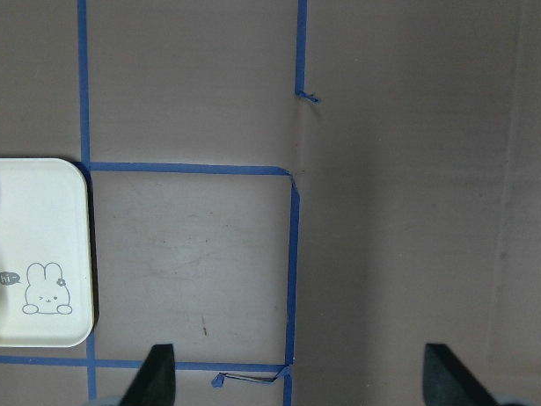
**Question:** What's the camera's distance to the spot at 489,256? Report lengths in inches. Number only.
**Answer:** 18.7

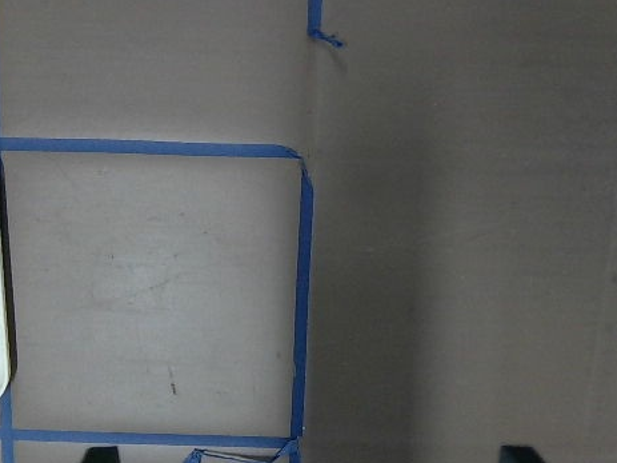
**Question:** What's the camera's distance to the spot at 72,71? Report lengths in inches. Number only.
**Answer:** 17.7

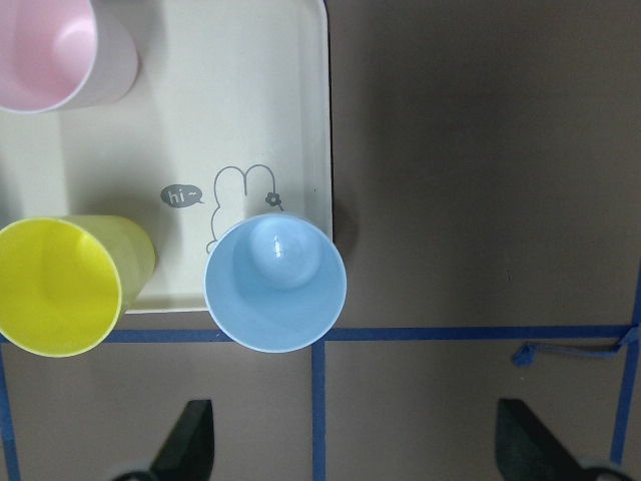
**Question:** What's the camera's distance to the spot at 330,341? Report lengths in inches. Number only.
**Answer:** 13.7

